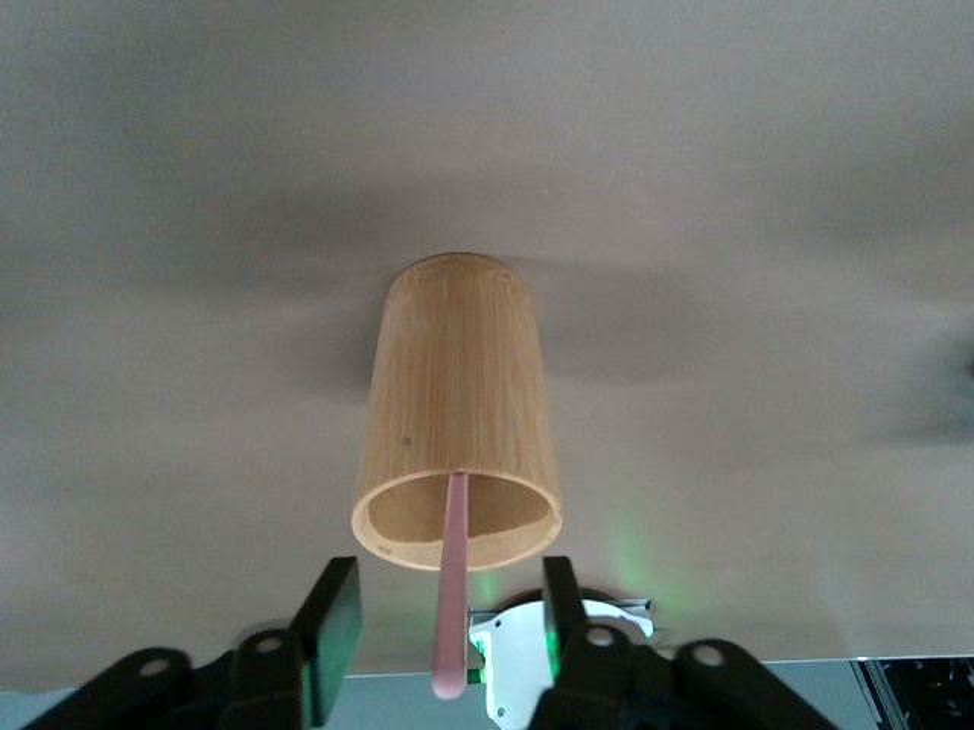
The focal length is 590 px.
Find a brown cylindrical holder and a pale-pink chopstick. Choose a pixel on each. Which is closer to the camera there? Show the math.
Brown cylindrical holder: pixel (457, 417), depth ≈ 22.4 cm
Pale-pink chopstick: pixel (449, 587), depth ≈ 15.0 cm
Comparison: 15.0 < 22.4
Closer to the camera: pale-pink chopstick
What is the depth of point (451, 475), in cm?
21.0
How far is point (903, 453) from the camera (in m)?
0.414
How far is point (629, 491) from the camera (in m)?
0.446
